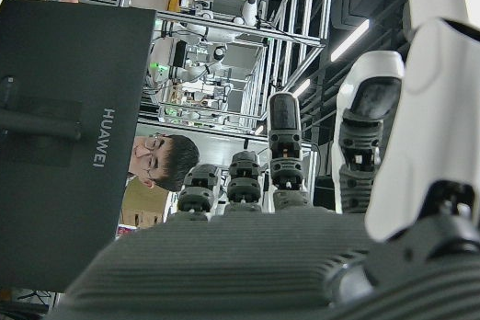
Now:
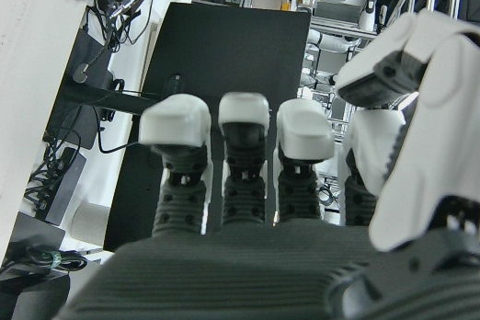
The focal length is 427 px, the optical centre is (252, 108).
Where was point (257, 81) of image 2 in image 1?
[99, 82]
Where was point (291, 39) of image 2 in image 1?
[136, 38]
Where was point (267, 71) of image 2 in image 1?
[109, 71]
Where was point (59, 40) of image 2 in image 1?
out of view
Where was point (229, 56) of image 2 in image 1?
[69, 56]
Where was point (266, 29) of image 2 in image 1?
[109, 28]
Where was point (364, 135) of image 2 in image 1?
moved
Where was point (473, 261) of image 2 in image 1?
on the gripper
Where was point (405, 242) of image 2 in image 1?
on the gripper
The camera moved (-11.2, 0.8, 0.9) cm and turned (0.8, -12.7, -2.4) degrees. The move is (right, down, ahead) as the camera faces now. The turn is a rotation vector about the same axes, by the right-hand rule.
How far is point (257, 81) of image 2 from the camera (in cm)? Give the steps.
Match in image 1: (99, 82)
Lens distortion: small
With the camera's turn undone = (99, 82) rotated by (-0.8, 12.7, 2.4) degrees = (201, 85)
Disparity in x = 201 - 257 = -56 px
Pixels from centre = 201 - 252 = -51 px
Depth = (focal length * move right - pixels from centre * move ahead) / disparity = (427 * (-11.2) - (-51) * 0.9) / (-56) = (-4782.4 - (-45.9)) / (-56) = -4736.5 / (-56) = 84.6 cm
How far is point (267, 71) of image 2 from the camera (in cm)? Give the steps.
Match in image 1: (109, 71)
Lens distortion: small
With the camera's turn undone = (109, 71) rotated by (-0.8, 12.7, 2.4) degrees = (210, 75)
Disparity in x = 210 - 267 = -57 px
Pixels from centre = 210 - 252 = -42 px
Depth = (focal length * move right - pixels from centre * move ahead) / disparity = (427 * (-11.2) - (-42) * 0.9) / (-57) = (-4782.4 - (-37.8)) / (-57) = -4744.6 / (-57) = 83.2 cm
